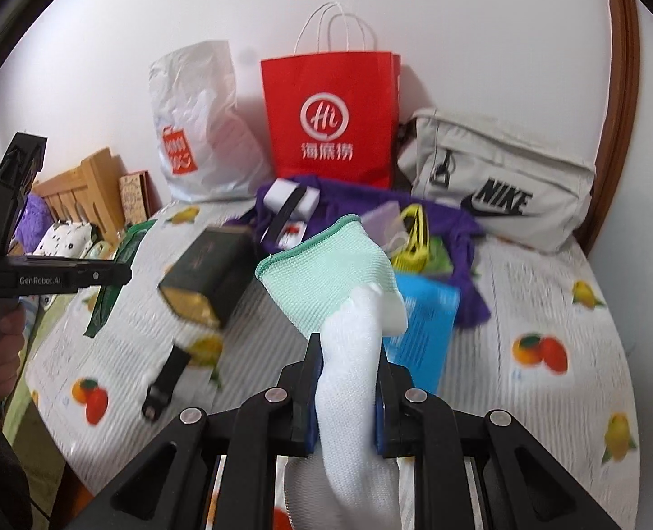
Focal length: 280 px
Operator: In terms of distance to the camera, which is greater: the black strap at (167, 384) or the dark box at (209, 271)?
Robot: the dark box
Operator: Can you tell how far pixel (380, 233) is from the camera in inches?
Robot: ~14.2 inches
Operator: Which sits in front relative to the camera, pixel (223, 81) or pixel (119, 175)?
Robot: pixel (223, 81)
